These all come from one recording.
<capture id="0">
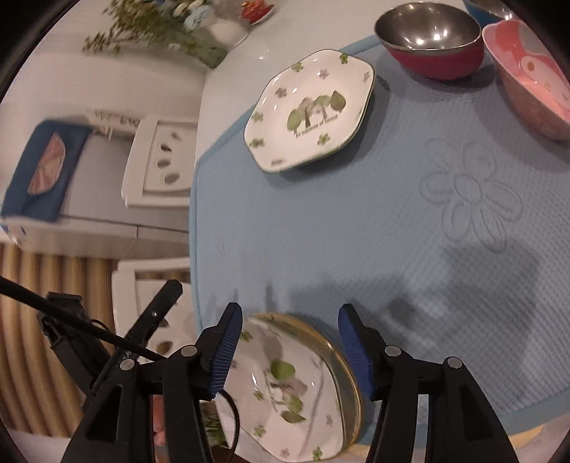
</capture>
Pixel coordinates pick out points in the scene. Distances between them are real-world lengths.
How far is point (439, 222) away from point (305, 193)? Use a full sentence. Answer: Point (305, 193) lies at a distance from point (439, 222) of about 14.2 cm.
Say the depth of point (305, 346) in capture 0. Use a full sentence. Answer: As far as I can tell, point (305, 346) in capture 0 is 17.4 cm from the camera.
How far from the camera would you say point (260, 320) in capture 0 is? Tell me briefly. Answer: Point (260, 320) in capture 0 is at a depth of 20.9 cm.
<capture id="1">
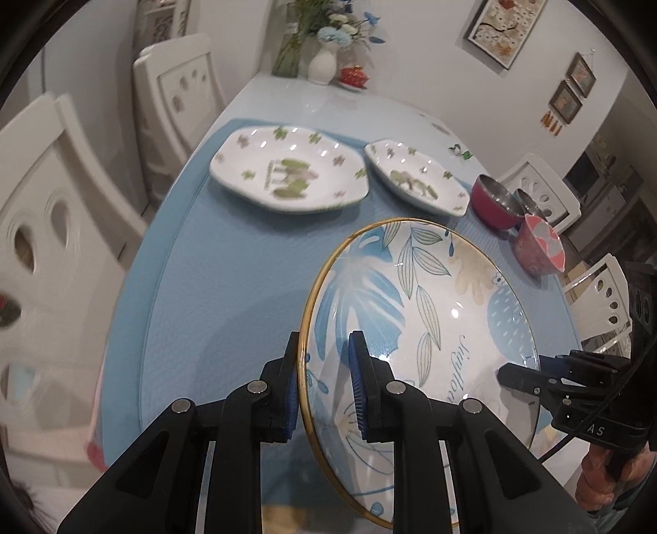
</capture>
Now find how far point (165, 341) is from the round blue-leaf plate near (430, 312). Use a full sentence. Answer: From the round blue-leaf plate near (430, 312) to point (165, 341) it is 19.2 cm.
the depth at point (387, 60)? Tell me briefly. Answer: Along the camera's viewing axis, point (387, 60) is 67.1 cm out.
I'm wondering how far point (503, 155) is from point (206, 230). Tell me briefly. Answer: distance from point (206, 230) to point (503, 155) is roughly 143.8 cm
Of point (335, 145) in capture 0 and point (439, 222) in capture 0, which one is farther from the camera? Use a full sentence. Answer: From the camera's viewpoint, the farther of point (439, 222) in capture 0 and point (335, 145) in capture 0 is point (335, 145) in capture 0.
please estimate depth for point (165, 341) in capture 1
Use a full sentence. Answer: The distance from the camera to point (165, 341) in capture 1 is 15.6 cm.
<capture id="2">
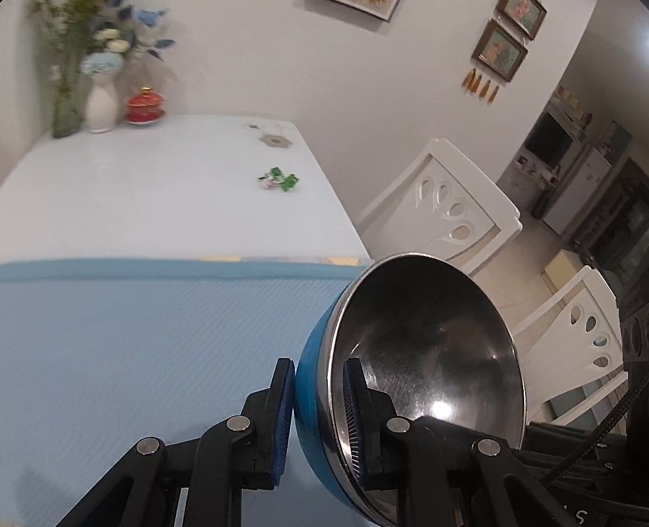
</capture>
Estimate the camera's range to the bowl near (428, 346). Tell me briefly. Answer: The depth at the bowl near (428, 346) is 15.6 cm.
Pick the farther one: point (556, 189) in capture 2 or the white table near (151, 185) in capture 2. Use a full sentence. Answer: Comparing the white table near (151, 185) in capture 2 and point (556, 189) in capture 2, the more distant object is point (556, 189) in capture 2.
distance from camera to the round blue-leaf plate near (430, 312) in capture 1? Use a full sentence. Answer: The round blue-leaf plate near (430, 312) in capture 1 sits 16.2 cm from the camera.
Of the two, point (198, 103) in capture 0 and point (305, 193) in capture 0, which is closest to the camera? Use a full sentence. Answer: Point (198, 103) in capture 0 and point (305, 193) in capture 0 differ in depth, and the closer of them is point (305, 193) in capture 0.
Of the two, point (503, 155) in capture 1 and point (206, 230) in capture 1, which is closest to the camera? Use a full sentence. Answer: Point (503, 155) in capture 1 and point (206, 230) in capture 1 differ in depth, and the closer of them is point (206, 230) in capture 1.
